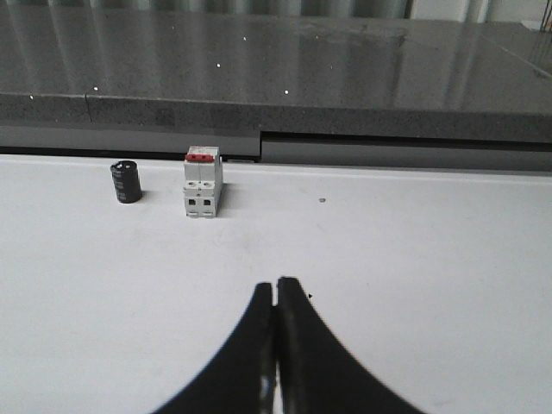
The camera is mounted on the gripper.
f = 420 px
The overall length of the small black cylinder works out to 5.2 cm.
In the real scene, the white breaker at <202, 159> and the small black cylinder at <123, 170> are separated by 9.9 cm, point to point.
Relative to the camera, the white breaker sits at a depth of 47.7 cm.
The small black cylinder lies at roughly 50.0 cm from the camera.
